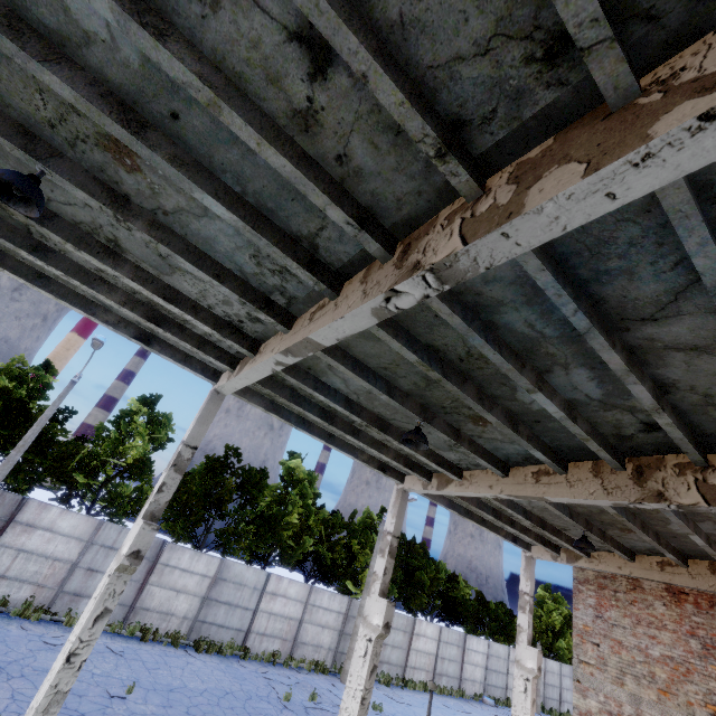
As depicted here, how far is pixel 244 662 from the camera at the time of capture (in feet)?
56.1

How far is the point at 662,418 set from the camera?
4.97m

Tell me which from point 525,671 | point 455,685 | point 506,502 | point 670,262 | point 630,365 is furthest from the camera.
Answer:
point 455,685

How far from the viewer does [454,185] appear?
10.1 ft

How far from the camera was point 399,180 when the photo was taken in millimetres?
3467

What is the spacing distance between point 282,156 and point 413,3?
1.47m

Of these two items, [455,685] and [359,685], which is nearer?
[359,685]

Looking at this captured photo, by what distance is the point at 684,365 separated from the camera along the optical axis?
4367 mm

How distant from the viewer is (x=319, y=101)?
308 centimetres

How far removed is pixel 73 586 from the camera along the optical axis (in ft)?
50.3

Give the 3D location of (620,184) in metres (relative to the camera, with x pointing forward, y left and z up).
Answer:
(2.13, -1.56, 1.04)

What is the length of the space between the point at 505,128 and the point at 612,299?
2256 millimetres

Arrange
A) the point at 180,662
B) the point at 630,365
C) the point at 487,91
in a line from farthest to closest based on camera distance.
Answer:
the point at 180,662 → the point at 630,365 → the point at 487,91

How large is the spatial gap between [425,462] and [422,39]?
859 cm

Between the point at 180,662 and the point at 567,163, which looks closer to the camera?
the point at 567,163

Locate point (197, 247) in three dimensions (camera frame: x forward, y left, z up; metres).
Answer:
(4.92, 2.21, 1.52)

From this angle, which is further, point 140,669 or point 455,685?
point 455,685

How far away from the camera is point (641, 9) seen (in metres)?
2.08

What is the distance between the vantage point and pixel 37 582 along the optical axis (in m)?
14.7

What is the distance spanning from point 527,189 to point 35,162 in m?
5.19

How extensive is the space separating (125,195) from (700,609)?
54.2ft

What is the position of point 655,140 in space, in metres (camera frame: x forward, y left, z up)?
(1.91, -1.59, 1.16)

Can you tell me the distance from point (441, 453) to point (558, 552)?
795 centimetres
